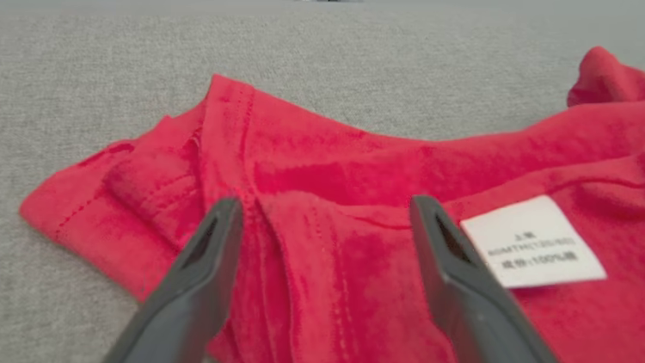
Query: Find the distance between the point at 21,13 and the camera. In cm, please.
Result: 21.4 cm
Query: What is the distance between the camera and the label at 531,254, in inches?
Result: 4.0 in
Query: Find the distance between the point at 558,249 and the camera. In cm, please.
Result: 10.2 cm
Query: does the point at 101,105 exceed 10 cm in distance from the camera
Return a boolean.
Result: True
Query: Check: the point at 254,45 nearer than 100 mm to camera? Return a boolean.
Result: False
